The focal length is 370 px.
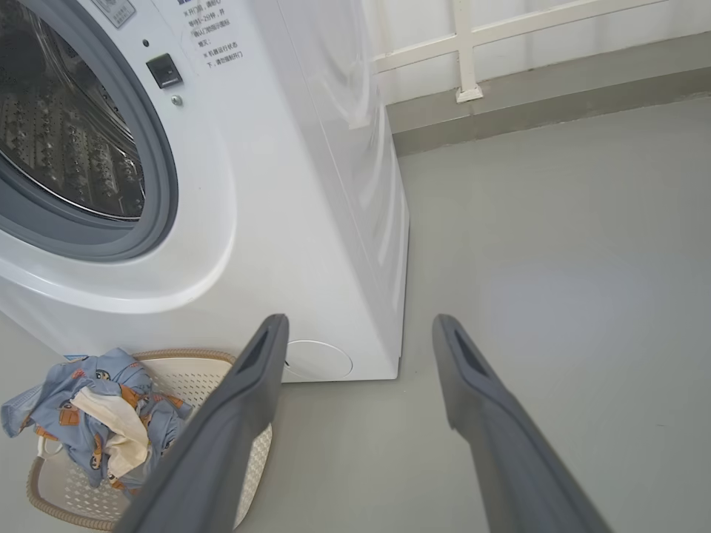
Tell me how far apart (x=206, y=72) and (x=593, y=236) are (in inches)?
25.55

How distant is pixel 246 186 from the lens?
1.093 ft

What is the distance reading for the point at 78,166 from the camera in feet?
1.829

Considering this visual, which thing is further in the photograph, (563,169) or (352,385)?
(563,169)

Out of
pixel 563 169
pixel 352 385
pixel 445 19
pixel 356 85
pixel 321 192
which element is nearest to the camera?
pixel 321 192

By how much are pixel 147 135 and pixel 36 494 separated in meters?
0.454

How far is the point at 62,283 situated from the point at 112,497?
31.3 cm

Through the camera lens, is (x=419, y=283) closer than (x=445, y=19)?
Yes

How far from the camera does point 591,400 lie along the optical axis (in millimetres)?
454

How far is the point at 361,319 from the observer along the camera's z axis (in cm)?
44.5

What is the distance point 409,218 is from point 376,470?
0.524 metres

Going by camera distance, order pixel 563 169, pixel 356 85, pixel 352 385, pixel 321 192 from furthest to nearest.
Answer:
pixel 563 169
pixel 352 385
pixel 356 85
pixel 321 192

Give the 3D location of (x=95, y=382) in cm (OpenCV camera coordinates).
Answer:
(-35.6, 15.9, 49.5)

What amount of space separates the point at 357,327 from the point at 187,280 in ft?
0.716

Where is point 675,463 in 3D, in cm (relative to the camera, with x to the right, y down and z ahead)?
(33.8, 20.8, 38.3)

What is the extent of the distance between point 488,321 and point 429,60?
2.692 ft

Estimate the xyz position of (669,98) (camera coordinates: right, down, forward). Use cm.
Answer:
(75.7, -40.4, 87.0)

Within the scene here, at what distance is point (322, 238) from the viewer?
363mm

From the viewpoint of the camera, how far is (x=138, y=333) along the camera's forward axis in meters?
0.530

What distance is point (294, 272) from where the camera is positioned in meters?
0.401

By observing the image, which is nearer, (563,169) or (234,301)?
(234,301)

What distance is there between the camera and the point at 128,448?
485 mm

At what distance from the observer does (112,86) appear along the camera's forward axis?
0.298m
